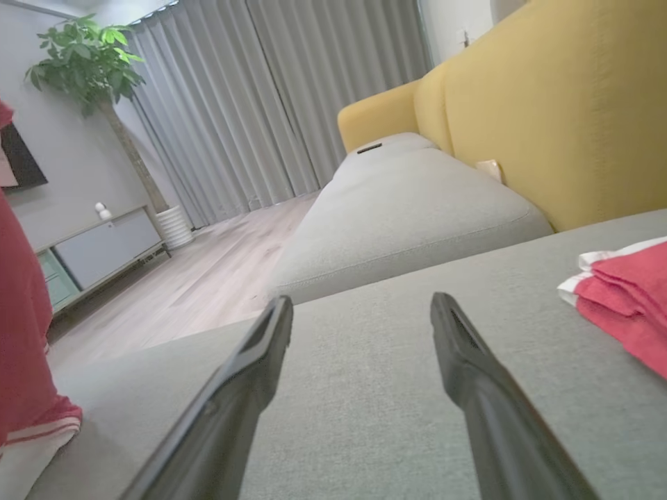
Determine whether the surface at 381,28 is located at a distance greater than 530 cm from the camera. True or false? false
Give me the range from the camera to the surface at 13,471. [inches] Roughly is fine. Its depth is about 11 in.
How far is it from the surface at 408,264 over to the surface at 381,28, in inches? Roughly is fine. About 137 in apart.
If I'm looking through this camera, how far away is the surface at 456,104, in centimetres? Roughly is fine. 126 cm or so.
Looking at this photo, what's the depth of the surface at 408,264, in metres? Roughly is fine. 0.60 m.
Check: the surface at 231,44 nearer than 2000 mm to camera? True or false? false
